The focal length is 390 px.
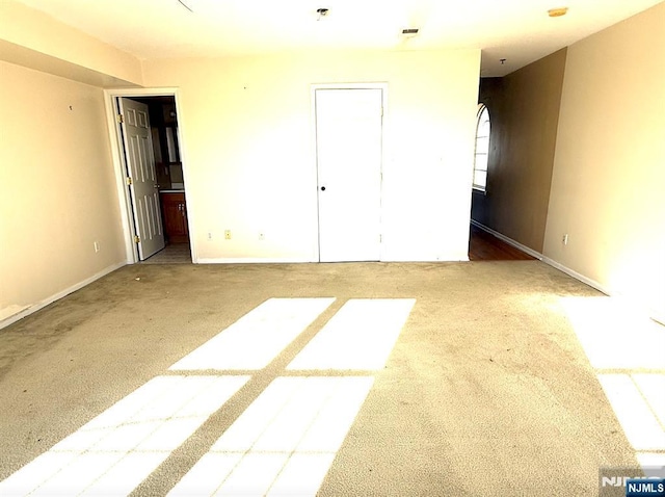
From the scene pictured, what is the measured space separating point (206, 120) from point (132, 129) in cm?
108

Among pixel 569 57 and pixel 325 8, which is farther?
pixel 569 57

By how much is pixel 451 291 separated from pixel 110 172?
4.21 m

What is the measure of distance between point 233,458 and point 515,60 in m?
5.43

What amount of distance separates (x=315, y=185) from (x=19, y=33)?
296cm

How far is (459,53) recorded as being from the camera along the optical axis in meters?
4.46

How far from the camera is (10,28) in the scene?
8.98ft

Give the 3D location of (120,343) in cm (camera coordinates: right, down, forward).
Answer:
(-156, 70, 287)

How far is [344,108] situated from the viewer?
462 cm

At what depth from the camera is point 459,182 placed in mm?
4754

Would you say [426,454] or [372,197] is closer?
[426,454]

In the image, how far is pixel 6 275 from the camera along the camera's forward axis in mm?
3266

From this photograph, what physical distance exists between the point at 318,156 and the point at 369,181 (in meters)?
0.69

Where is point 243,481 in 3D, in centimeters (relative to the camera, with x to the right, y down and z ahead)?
(-37, 96, 161)

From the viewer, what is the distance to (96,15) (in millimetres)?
3113

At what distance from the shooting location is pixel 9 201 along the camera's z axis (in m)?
3.33

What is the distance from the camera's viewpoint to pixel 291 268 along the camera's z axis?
15.6ft

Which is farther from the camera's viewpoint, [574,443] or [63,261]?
[63,261]

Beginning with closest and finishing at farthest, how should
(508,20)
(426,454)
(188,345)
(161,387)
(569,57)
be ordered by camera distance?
(426,454) → (161,387) → (188,345) → (508,20) → (569,57)

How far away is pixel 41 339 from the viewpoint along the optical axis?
297 centimetres

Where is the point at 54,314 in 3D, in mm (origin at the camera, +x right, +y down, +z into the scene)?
(-2458, 584, 3455)

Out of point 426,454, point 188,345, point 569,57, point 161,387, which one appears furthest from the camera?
point 569,57

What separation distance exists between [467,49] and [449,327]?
3237 millimetres
